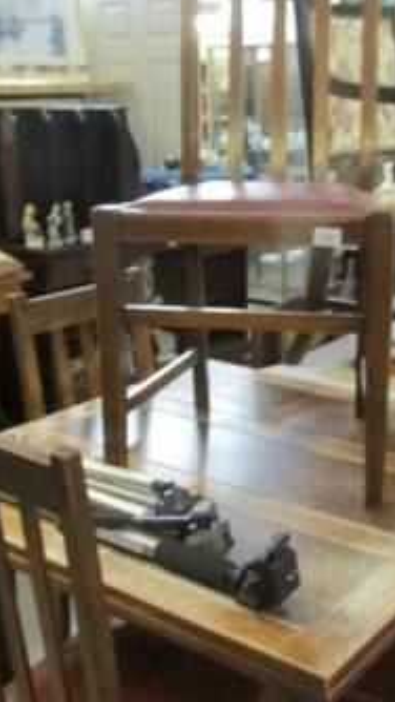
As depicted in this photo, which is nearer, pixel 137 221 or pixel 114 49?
pixel 137 221

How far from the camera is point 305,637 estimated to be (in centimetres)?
99

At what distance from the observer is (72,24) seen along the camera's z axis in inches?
177

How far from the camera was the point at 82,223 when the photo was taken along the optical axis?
3893mm

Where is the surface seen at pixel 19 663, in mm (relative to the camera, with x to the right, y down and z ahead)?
(-218, 383, 1106)

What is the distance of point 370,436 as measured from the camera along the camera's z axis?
133cm

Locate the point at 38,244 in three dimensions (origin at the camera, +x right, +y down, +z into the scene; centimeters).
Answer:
(-63, -42, 360)

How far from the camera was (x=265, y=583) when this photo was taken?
1051 millimetres

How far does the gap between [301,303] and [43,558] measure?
149 centimetres

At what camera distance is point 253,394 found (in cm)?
189

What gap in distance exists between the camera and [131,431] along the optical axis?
66.9 inches

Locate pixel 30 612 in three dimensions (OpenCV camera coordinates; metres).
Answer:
(-0.43, 0.68, 2.33)

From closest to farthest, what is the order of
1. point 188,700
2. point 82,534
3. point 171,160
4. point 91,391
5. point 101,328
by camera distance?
point 82,534 → point 188,700 → point 101,328 → point 91,391 → point 171,160

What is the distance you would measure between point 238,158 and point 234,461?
0.69 meters

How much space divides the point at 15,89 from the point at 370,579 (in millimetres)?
3452

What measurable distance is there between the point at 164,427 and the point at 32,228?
82.8 inches

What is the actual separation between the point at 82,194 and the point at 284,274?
140 cm

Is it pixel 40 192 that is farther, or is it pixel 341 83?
pixel 40 192

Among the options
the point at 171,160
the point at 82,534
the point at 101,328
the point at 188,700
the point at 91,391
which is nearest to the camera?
the point at 82,534

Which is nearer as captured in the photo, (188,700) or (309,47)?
(188,700)

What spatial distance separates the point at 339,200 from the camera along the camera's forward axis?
4.84ft

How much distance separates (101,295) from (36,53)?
3222 mm

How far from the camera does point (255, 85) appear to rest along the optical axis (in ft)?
16.9
